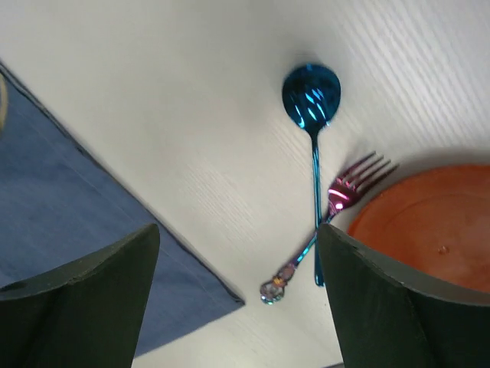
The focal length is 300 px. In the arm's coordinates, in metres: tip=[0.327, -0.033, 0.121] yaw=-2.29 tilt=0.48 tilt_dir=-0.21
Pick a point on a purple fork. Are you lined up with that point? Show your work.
Purple fork: pixel (341, 190)
Where the gripper would land: (271, 154)
Offset right in the image ~ 0.058 m
Offset up in the image ~ -0.025 m
Image right, in the arm's axes = (cos(yaw), sin(yaw)) = (cos(-2.29), sin(-2.29)) = (-0.659, -0.752)
Image up, in the arm's axes = (-sin(yaw), cos(yaw)) = (0.752, -0.659)
Move = offset right * image right + offset up * image up = 0.058 * (-0.659, -0.752) + (-0.025) * (0.752, -0.659) = (-0.057, -0.027) m
Goal = tip + move = (0.327, -0.033) + (-0.057, -0.027) = (0.270, -0.060) m
Length of the move = sqrt((-0.057)**2 + (-0.027)**2) = 0.063 m
Lined up (within 0.02 m)? 0.063 >= 0.02, so no
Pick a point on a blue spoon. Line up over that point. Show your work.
Blue spoon: pixel (311, 96)
Where the gripper would land: (271, 154)
Offset right in the image ~ 0.027 m
Offset up in the image ~ 0.051 m
Image right, in the arm's axes = (cos(yaw), sin(yaw)) = (cos(-2.29), sin(-2.29)) = (-0.659, -0.752)
Image up, in the arm's axes = (-sin(yaw), cos(yaw)) = (0.752, -0.659)
Move = offset right * image right + offset up * image up = 0.027 * (-0.659, -0.752) + 0.051 * (0.752, -0.659) = (0.021, -0.054) m
Goal = tip + move = (0.327, -0.033) + (0.021, -0.054) = (0.348, -0.087) m
Length of the move = sqrt(0.021**2 + (-0.054)**2) = 0.058 m
Lined up already (within 0.02 m)? 0.058 >= 0.02, so no
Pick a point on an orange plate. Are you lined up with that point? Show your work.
Orange plate: pixel (440, 222)
Where the gripper would land: (271, 154)
Offset right in the image ~ 0.139 m
Offset up in the image ~ -0.045 m
Image right, in the arm's axes = (cos(yaw), sin(yaw)) = (cos(-2.29), sin(-2.29)) = (-0.659, -0.752)
Image up, in the arm's axes = (-sin(yaw), cos(yaw)) = (0.752, -0.659)
Move = offset right * image right + offset up * image up = 0.139 * (-0.659, -0.752) + (-0.045) * (0.752, -0.659) = (-0.125, -0.075) m
Goal = tip + move = (0.327, -0.033) + (-0.125, -0.075) = (0.202, -0.108) m
Length of the move = sqrt((-0.125)**2 + (-0.075)**2) = 0.146 m
Lined up (within 0.02 m)? 0.146 >= 0.02, so no
